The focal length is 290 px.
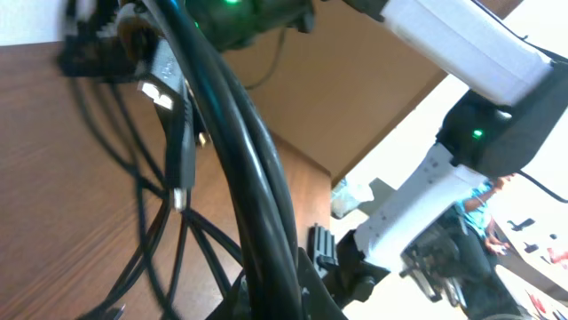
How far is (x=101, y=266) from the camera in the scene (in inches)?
14.68

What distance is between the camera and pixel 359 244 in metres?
0.451

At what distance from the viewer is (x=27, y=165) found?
411 millimetres

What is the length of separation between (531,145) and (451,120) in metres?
0.085

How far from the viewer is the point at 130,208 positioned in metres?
0.459

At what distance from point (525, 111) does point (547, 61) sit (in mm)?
50

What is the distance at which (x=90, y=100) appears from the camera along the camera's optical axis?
0.588 meters

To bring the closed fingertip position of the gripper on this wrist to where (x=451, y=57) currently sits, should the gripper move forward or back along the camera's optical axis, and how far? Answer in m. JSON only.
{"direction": "forward", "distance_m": 0.181}

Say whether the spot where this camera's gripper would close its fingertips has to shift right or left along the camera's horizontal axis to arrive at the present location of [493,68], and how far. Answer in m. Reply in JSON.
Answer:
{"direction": "right", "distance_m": 0.207}

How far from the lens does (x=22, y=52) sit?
57.3 centimetres

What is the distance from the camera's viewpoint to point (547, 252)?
2441 mm

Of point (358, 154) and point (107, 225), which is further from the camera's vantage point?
point (358, 154)

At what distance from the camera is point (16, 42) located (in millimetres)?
580

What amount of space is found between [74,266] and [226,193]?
1.001ft

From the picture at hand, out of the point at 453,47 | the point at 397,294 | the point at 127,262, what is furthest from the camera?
the point at 397,294

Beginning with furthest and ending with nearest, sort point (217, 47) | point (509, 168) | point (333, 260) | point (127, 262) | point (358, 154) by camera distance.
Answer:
1. point (358, 154)
2. point (333, 260)
3. point (127, 262)
4. point (509, 168)
5. point (217, 47)

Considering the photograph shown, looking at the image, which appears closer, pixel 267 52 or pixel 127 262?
pixel 127 262

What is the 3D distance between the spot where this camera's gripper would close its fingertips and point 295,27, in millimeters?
244

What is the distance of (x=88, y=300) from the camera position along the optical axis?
0.338m

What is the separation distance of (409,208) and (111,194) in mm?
453

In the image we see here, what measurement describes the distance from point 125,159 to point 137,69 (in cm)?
37.9

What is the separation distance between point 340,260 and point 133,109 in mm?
542

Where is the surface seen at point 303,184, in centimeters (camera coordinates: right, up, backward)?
(5.4, -6.9, -84.3)

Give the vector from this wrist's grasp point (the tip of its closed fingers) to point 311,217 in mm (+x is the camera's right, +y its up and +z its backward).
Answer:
(69, -113, -650)

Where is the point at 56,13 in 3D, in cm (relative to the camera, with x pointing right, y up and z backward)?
(-49.6, 31.9, -62.0)

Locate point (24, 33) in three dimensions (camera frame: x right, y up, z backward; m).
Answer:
(-0.530, 0.259, -0.582)

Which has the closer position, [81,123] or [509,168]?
[509,168]
